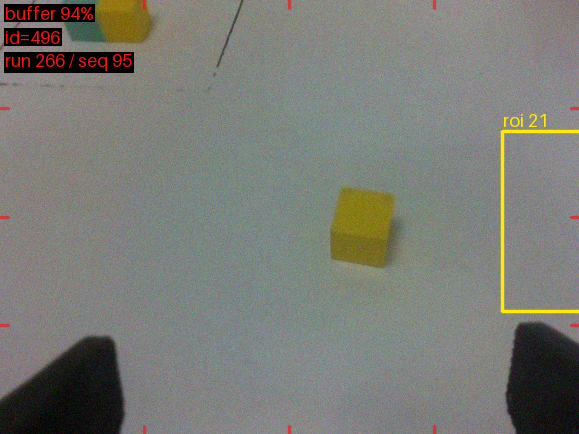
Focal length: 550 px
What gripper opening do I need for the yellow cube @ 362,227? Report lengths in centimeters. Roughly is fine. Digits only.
4
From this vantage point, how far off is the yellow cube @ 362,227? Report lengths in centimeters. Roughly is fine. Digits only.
39
